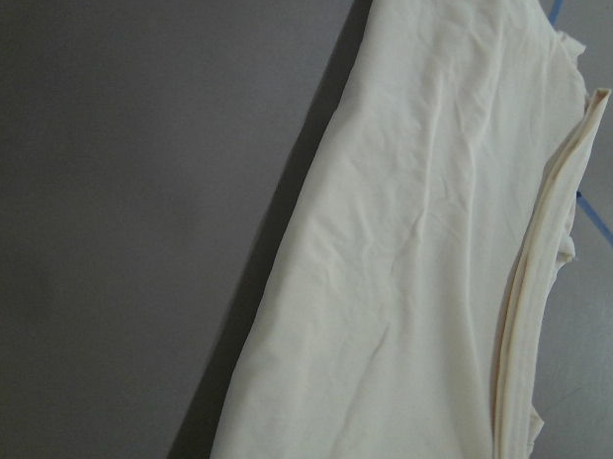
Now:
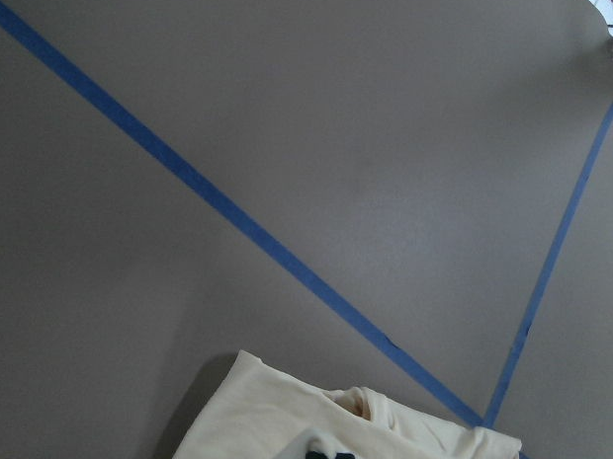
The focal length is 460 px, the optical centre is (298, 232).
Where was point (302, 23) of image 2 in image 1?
out of view
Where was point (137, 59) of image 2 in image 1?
out of view
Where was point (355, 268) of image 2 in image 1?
out of view
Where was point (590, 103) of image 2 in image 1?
out of view
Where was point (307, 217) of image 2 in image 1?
out of view
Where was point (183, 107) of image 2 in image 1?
out of view
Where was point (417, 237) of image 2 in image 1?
out of view
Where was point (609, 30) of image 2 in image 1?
out of view
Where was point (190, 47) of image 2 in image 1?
out of view
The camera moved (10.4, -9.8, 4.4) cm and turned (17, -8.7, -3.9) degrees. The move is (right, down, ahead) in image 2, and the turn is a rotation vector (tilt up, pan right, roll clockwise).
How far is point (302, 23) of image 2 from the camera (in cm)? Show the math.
In image 1: out of view, so can't triangulate
Depth by eye ~ 30.1 cm
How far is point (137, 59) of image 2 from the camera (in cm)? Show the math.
In image 1: out of view, so can't triangulate
Depth by eye ~ 25.1 cm
